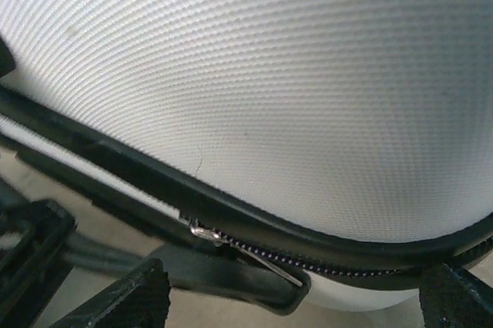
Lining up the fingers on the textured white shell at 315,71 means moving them 0.3 centimeters right and 5.7 centimeters up.
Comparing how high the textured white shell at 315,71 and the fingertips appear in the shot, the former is higher.
